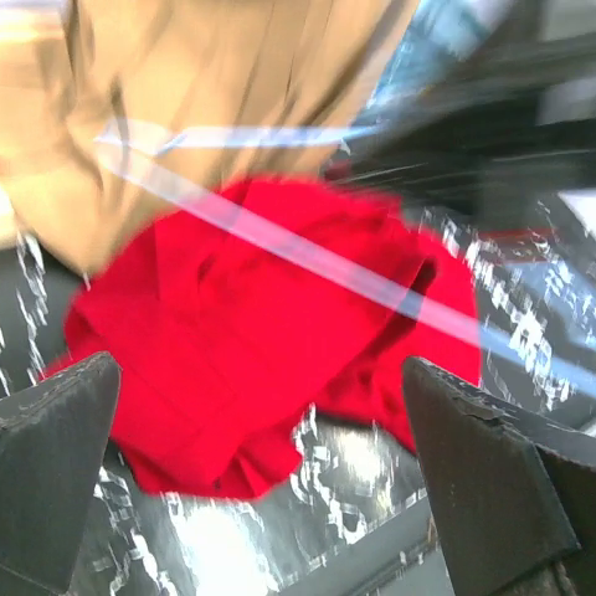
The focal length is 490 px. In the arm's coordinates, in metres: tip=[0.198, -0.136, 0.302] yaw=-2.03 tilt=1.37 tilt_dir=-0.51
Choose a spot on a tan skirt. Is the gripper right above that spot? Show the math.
Tan skirt: at (176, 65)
Where the gripper would land: (165, 487)
Offset right in the picture ≈ -0.042 m, after correcting for the viewing angle (in raw pixels, the point is right of the landing spot)
Offset up in the picture ≈ 0.349 m
Picture right, in the arm's axes = (cos(yaw), sin(yaw)) = (cos(-2.03), sin(-2.03)) = (-0.443, -0.896)
Picture up, in the arm's axes = (-sin(yaw), cos(yaw)) = (0.896, -0.443)
Move = offset right * picture right + offset up * picture up = -0.042 * (-0.443, -0.896) + 0.349 * (0.896, -0.443) = (0.331, -0.117) m
New position = tip + move = (0.198, -0.136) + (0.331, -0.117) = (0.529, -0.253) m
Distance to move = sqrt(0.331^2 + (-0.117)^2) = 0.351 m
Lined up (within 0.02 m)? 0.351 >= 0.02, so no
